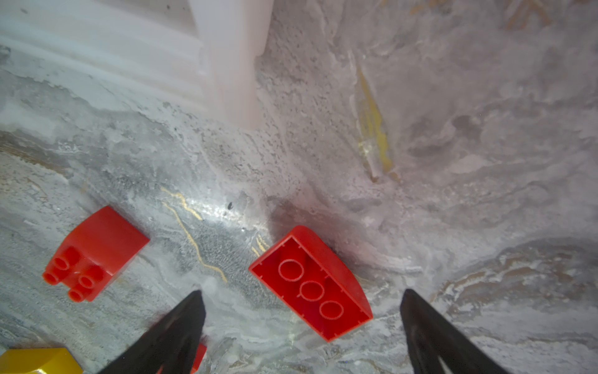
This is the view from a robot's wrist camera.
**Suppose the robot wants the yellow lego @ <50, 361> to leave its view as fast as possible. Should it rotate the camera left or right?**
right

**If the picture were mirrored top-to-bottom, would the yellow lego @ <50, 361> then sit nearer the top edge than the red lego @ <94, 252>?**
yes

**If you cut the picture in two and binned the half with the red lego @ <94, 252>, which half, right or left, did you bin?**
left

**If this photo were rotated 180 degrees, which would then sit nearer the top edge, the yellow lego @ <50, 361> or the red lego @ <94, 252>?**
the yellow lego

